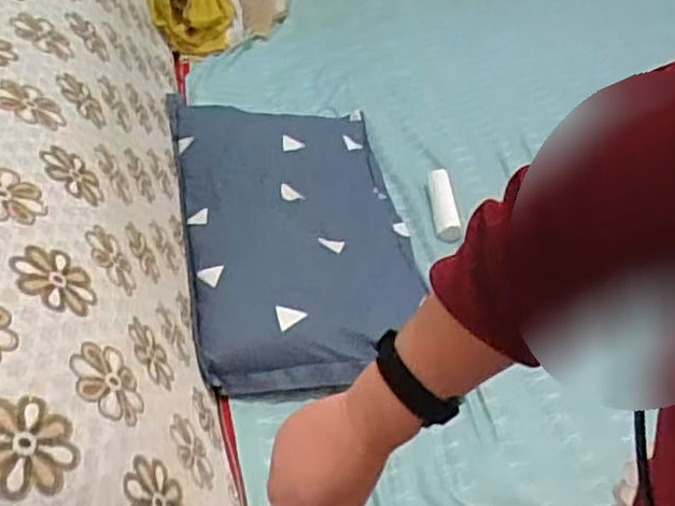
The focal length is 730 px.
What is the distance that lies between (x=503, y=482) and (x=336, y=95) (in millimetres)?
1017

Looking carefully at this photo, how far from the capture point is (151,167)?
4.041ft

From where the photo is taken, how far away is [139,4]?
1.66 metres

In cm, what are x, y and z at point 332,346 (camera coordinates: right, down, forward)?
(-0.8, 13.8, 108.8)

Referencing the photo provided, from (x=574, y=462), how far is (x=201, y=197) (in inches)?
29.54

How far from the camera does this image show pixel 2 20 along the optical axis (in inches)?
42.07

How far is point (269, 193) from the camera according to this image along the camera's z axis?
1.35 m

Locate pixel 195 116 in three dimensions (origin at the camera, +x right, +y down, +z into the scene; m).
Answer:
(-0.303, -0.291, 1.569)

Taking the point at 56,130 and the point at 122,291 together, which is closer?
the point at 122,291

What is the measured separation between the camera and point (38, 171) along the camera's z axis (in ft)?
2.73

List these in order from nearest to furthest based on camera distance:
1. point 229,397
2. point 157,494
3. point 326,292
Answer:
1. point 157,494
2. point 229,397
3. point 326,292

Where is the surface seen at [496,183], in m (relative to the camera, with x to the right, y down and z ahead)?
(0.332, -0.145, 1.521)

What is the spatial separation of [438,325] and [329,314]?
1.920ft

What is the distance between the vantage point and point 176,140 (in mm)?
1459

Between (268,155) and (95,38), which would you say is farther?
(268,155)

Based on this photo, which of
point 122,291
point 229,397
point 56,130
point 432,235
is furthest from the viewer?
point 432,235

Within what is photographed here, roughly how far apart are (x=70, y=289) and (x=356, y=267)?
0.58m

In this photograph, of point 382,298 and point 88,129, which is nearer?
point 88,129

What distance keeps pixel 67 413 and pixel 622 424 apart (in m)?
0.75

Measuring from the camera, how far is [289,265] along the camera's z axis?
121.0 centimetres

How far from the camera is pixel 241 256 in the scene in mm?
1212

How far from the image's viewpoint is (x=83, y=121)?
1005 mm

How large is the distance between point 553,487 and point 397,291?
1.244ft
